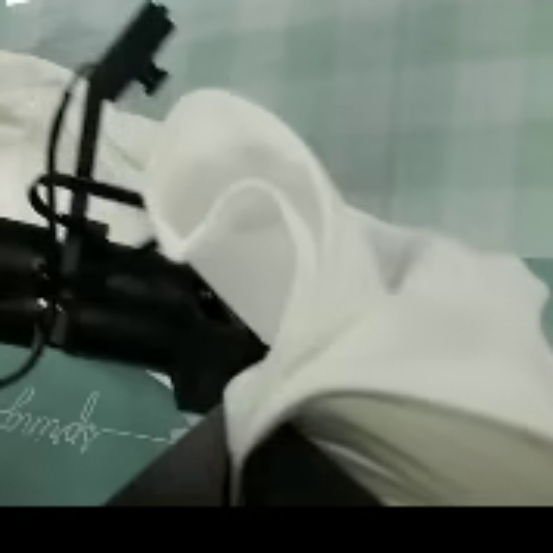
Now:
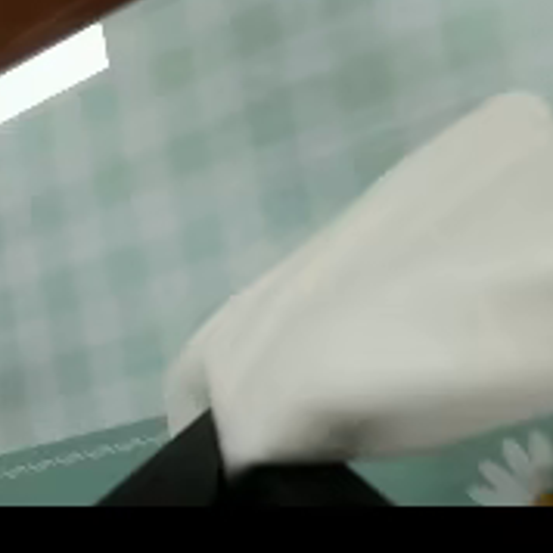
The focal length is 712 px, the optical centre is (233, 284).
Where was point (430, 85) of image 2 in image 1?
out of view
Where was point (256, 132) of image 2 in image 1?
out of view
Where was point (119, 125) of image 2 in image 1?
out of view
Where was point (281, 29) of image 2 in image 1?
out of view
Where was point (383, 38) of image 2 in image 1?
out of view
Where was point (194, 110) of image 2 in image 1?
out of view
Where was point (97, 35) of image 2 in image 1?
out of view
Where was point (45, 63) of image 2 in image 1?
out of view
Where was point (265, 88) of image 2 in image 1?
out of view
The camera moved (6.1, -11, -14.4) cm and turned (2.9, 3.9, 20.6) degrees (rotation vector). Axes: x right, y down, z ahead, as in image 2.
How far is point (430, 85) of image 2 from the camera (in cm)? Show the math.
Match in image 1: out of view, so can't triangulate
Depth ≈ 51.9 cm
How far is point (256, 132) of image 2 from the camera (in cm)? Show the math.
Match in image 1: out of view, so can't triangulate
Depth ≈ 58.2 cm
